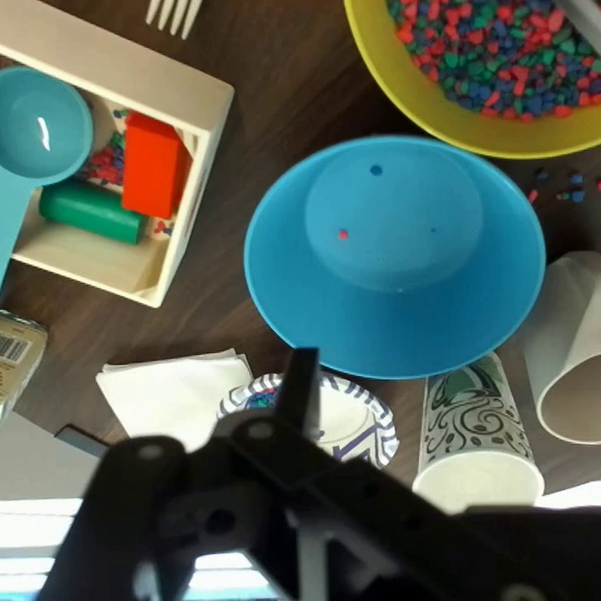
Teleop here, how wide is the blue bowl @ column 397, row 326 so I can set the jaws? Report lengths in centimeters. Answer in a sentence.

The real width of the blue bowl @ column 397, row 326 is roughly 17.2 cm.

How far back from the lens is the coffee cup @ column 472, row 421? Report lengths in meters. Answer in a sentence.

The z-distance from the camera to the coffee cup @ column 472, row 421 is 0.411 m.

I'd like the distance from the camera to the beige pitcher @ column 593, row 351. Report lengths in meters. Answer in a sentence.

The range from the camera to the beige pitcher @ column 593, row 351 is 0.352 m.

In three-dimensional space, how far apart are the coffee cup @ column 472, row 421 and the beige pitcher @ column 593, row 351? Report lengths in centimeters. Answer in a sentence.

From the coffee cup @ column 472, row 421 to the beige pitcher @ column 593, row 351 it is 9.9 cm.

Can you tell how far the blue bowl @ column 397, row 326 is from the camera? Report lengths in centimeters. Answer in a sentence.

Seen from the camera, the blue bowl @ column 397, row 326 lies at a depth of 43.3 cm.

